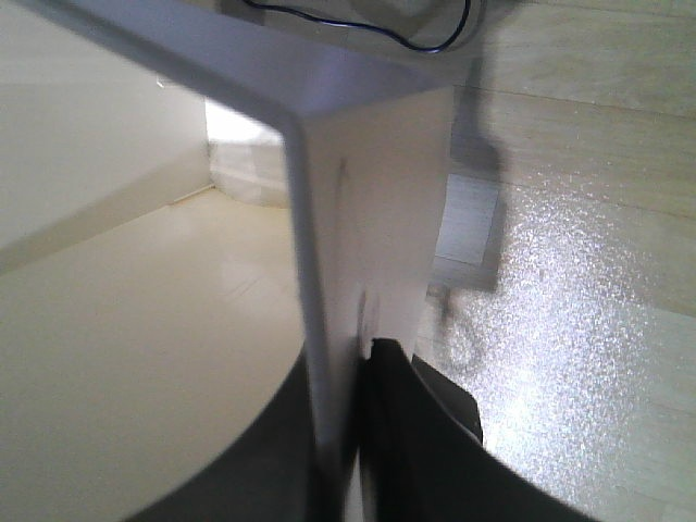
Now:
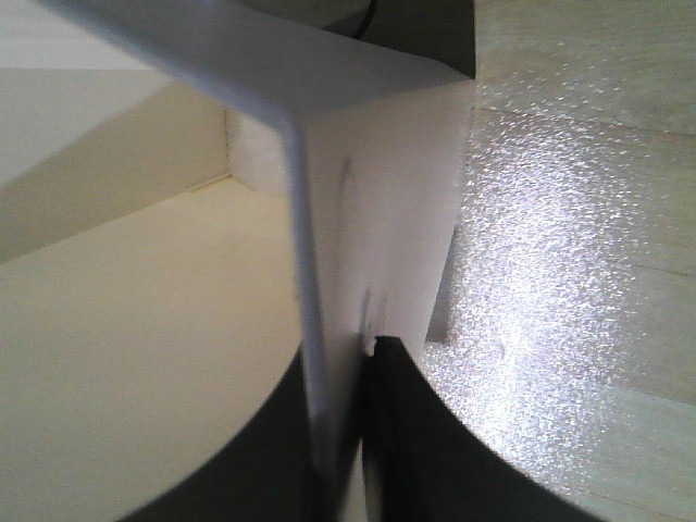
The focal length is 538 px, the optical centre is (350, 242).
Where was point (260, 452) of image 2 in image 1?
on the gripper
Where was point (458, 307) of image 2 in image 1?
[507, 252]
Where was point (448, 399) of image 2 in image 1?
[496, 329]
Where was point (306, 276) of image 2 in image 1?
moved
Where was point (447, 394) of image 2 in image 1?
[495, 325]
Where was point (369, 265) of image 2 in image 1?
moved
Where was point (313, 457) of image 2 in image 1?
on the gripper
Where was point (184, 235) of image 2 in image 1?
hidden
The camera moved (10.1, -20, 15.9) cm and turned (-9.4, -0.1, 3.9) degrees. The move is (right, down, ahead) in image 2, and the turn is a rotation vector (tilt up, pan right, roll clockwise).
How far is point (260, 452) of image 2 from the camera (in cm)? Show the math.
Same point in image 1: it moves with the camera, so can't triangulate
Depth by eye ≈ 7.3 cm
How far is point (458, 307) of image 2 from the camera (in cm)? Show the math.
Same point in image 1: (507, 252)
Lens distortion: small
Without the rotation = (507, 252) rotated by (9.4, 0.1, -3.9) degrees = (507, 152)
Shift in y = 152 − 307 = -155 px
Pixels from centre = 152 − 242 = -90 px
Depth = (focal length × move down − pixels from centre × move ahead) ÷ shift = (538 × (-20) − (-90) × 15.9) ÷ (-155) = (-10760 − (-1431)) ÷ (-155) = -9329 ÷ (-155) = 60.2 cm
